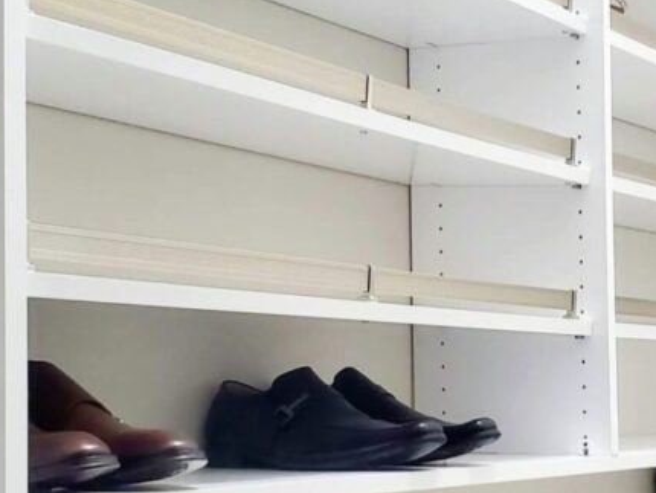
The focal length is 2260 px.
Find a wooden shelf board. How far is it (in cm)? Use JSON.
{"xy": [295, 304], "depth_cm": 208.2}
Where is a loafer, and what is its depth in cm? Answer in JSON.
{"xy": [308, 429], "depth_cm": 227.1}
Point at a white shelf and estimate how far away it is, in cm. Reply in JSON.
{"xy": [290, 489], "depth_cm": 205.4}
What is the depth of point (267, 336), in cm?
248.0
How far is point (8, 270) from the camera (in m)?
1.764
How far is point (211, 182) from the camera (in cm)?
239.6
